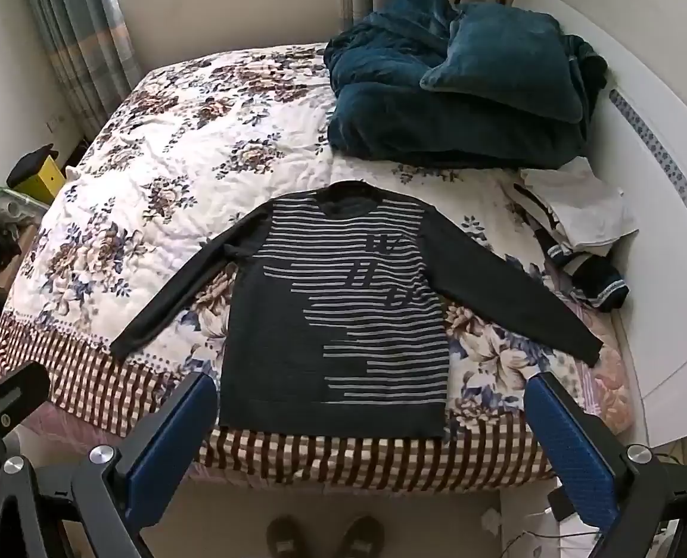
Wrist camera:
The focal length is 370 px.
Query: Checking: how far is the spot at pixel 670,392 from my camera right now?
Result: 654 mm.
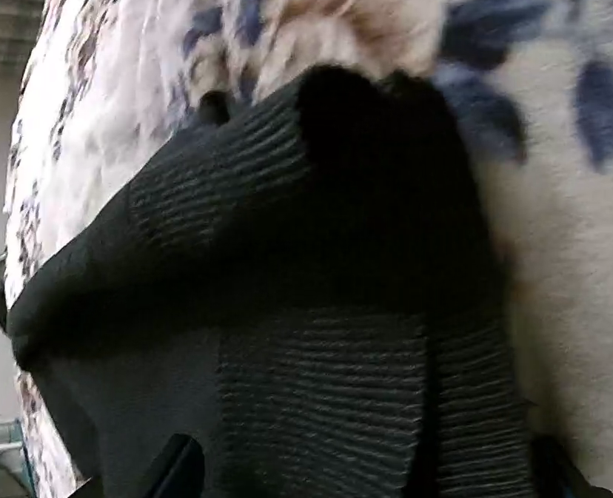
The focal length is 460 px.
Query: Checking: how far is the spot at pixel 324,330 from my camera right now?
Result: 101 mm.
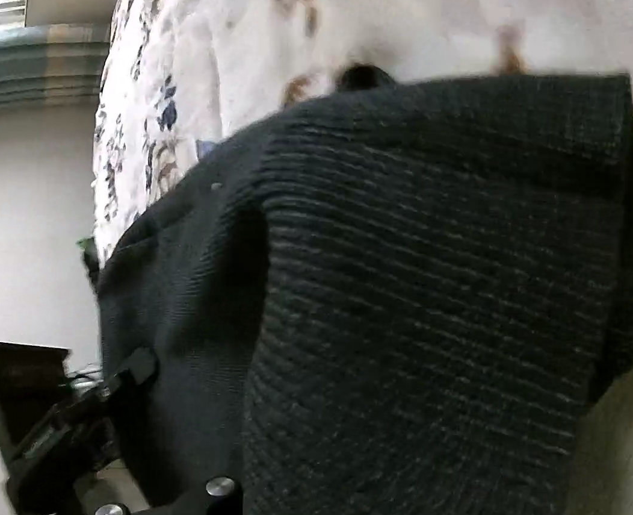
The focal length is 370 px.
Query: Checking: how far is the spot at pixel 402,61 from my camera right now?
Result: 119 mm.
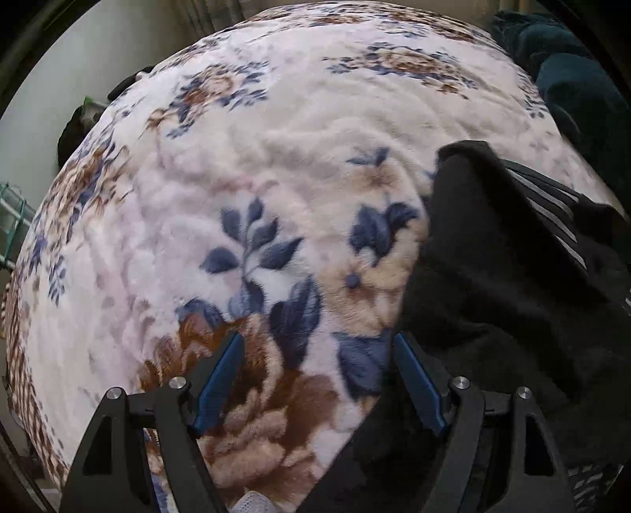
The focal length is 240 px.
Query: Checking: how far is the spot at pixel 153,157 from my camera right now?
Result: 204 mm.
